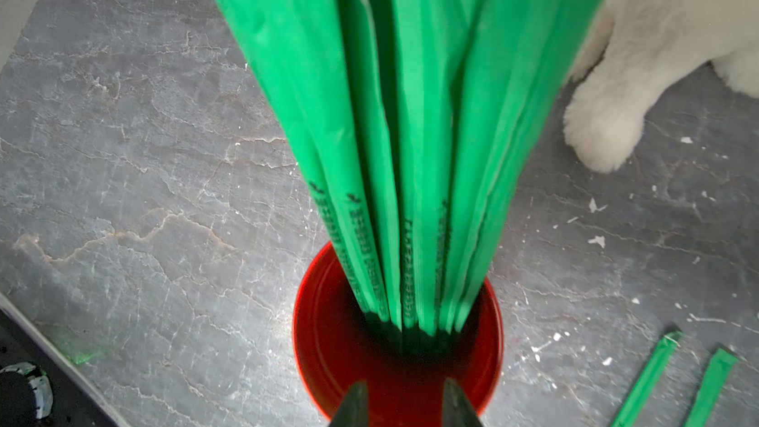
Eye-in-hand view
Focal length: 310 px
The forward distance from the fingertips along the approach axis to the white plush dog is 9 cm.
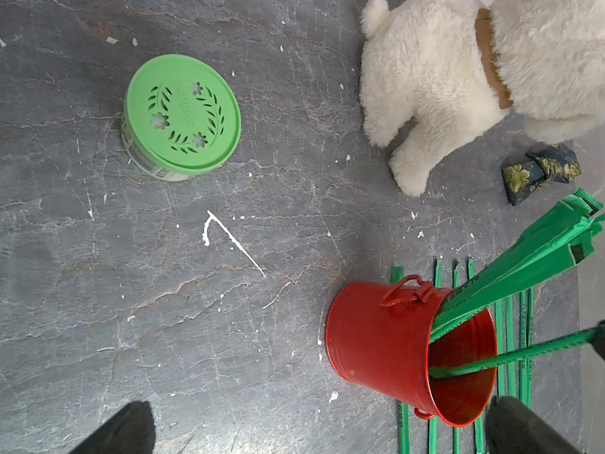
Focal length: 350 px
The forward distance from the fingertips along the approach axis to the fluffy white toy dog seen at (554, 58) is 23 cm.
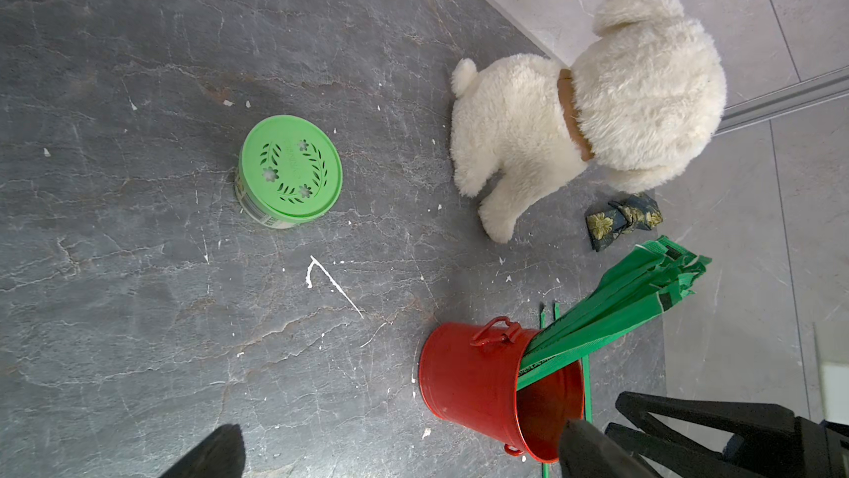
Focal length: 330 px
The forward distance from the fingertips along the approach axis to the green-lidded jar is 16 cm.
